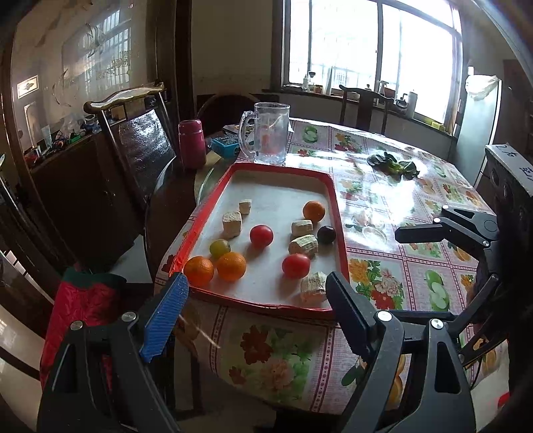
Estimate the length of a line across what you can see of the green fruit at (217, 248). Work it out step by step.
Physical span ≈ 2.7 cm
Edge pixels: (210, 253), (228, 242)
Span in the image = √((228 − 210)² + (253 − 242)²) = 21 px
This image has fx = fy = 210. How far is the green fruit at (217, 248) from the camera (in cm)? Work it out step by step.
Distance from the camera = focal length × physical span / span in the image = 210 × 2.7 / 21 = 27.0 cm
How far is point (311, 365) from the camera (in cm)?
16.2
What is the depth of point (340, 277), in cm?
10.2
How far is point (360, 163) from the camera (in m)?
0.515
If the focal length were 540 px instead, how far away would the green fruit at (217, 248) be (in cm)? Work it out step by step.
Distance from the camera = focal length × physical span / span in the image = 540 × 2.7 / 21 = 69.4 cm
